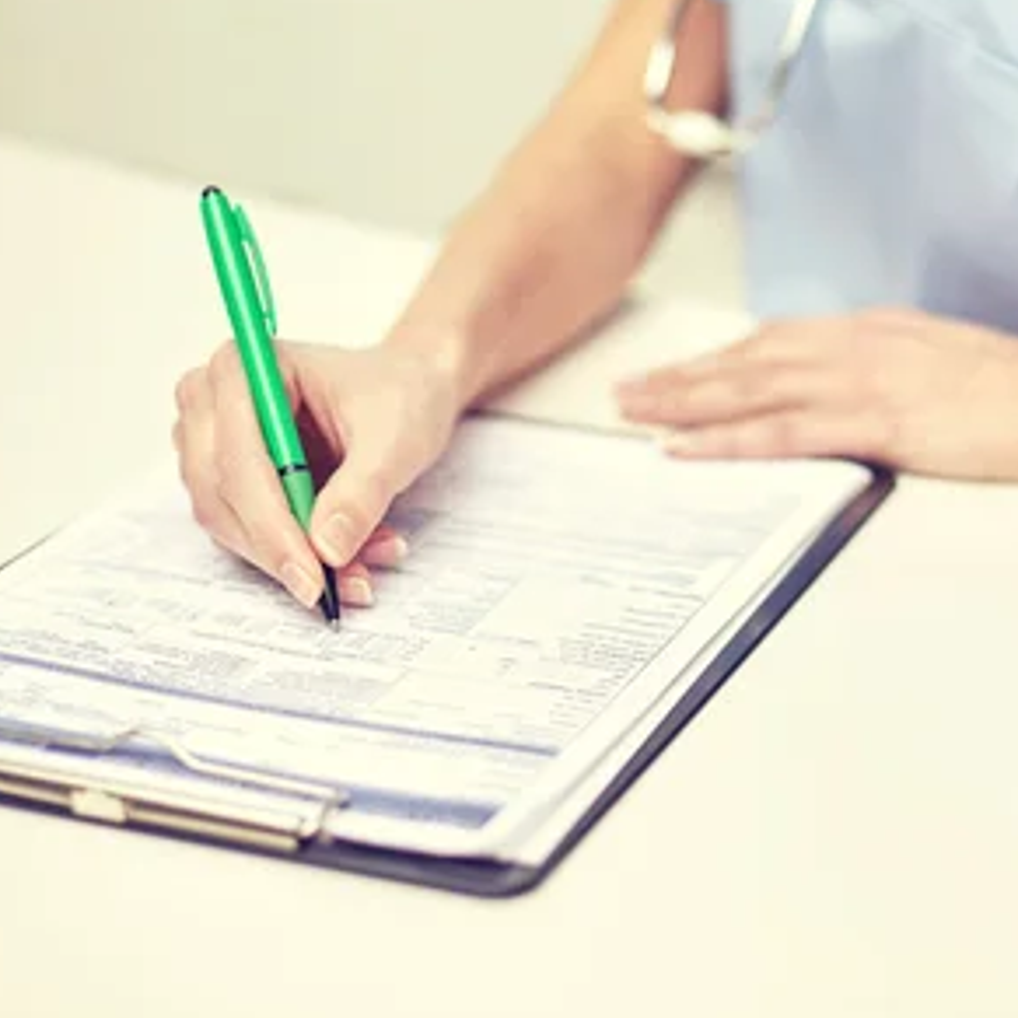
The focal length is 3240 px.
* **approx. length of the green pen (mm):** 145
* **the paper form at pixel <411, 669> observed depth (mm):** 966
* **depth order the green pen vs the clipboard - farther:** green pen
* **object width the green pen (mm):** 10
